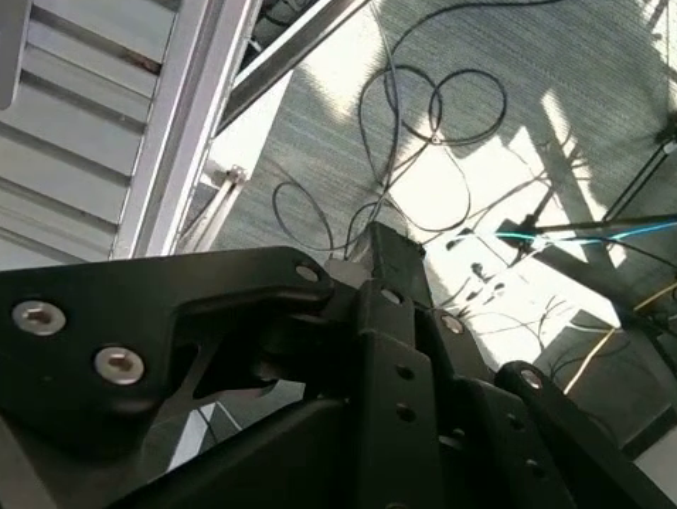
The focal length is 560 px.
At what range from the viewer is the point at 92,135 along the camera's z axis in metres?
0.37

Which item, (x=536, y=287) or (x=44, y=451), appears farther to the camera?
(x=536, y=287)

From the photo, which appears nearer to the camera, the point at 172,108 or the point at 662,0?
the point at 172,108

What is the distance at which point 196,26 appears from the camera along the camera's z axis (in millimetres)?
332

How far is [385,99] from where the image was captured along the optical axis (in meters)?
1.18

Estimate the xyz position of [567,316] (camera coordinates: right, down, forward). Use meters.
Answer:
(0.582, 0.159, 1.406)

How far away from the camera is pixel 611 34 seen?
1091 mm

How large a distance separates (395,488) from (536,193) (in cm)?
127.4

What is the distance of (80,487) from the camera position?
67 mm

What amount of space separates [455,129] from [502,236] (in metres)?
0.27

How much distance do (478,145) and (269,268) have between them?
1170mm

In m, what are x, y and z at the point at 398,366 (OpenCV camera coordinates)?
(0.010, 0.019, 0.096)

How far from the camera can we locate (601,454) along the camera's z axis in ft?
0.34

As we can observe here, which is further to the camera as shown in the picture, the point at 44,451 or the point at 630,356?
the point at 630,356

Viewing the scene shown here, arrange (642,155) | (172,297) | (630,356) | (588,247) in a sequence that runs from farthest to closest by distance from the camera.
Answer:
(630,356) → (588,247) → (642,155) → (172,297)

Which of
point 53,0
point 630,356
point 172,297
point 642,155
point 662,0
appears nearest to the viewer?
point 172,297

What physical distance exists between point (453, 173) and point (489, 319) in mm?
408

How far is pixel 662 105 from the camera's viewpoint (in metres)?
1.15

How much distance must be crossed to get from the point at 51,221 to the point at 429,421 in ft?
1.27

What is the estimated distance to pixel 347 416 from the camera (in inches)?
3.39

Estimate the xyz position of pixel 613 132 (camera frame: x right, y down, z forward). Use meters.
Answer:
(0.583, -0.257, 1.180)

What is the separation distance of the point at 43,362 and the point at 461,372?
7.4 cm

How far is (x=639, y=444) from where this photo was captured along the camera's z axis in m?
1.56
